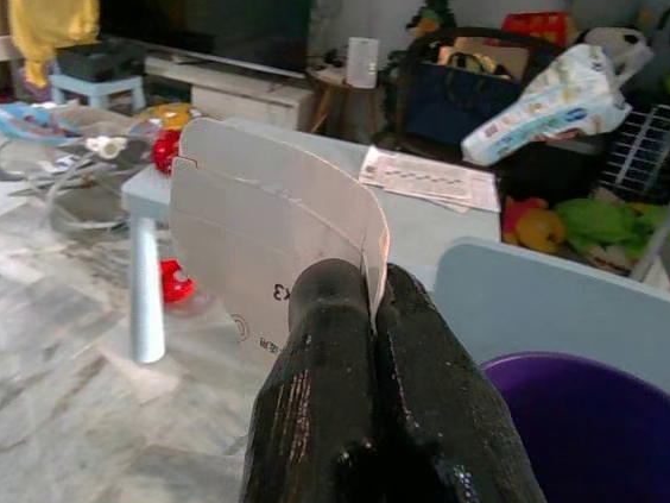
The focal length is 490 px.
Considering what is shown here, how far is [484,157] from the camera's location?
4.766 ft

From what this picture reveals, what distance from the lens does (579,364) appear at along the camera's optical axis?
1.597 ft

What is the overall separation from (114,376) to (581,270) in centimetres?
102.2

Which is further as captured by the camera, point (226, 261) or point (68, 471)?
point (68, 471)

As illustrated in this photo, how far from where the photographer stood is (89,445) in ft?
3.238

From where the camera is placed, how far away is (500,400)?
64 mm

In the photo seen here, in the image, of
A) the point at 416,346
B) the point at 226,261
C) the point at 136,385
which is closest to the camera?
the point at 416,346

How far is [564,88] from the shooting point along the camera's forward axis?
1.341 metres

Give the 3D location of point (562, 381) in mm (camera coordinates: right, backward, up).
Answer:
(231, -498, -132)

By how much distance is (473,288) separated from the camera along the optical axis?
1.955 feet

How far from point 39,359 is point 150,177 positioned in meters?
0.548

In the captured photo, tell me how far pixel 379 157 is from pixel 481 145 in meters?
0.396

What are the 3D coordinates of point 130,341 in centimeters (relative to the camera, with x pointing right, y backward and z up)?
(-52.1, -122.2, -22.9)

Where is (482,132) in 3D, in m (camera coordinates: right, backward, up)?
(0.437, -1.438, 0.352)

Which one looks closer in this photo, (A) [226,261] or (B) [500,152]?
(A) [226,261]

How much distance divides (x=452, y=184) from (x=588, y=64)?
0.586 m

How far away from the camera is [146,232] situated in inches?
38.58

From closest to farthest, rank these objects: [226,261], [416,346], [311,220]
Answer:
[416,346] < [311,220] < [226,261]

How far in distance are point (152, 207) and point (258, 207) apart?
867mm

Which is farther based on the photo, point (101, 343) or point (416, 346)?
point (101, 343)

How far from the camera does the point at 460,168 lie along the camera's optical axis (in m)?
1.239

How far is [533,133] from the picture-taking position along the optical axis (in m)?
1.378

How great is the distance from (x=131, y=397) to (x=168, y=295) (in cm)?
32.4
